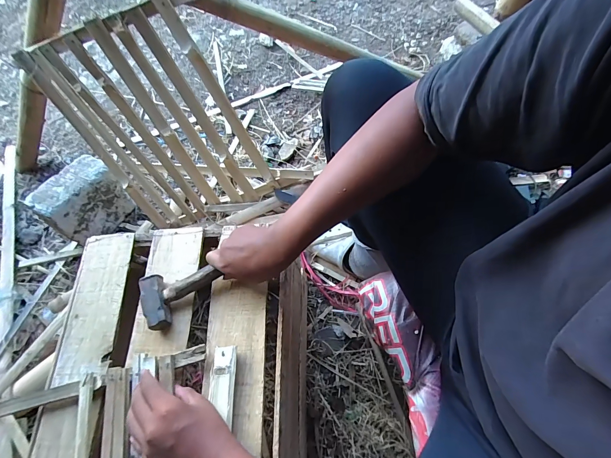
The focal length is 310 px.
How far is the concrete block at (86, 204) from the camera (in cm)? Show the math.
Opposite edges: (45, 222), (111, 172)
Real size ≈ 23.2 cm
Size in pixels = √((111 - 45)² + (222 - 172)²) = 83 px
Depth = focal length × real size / size in pixels = 310 × 23.2 / 83 = 86.7 cm
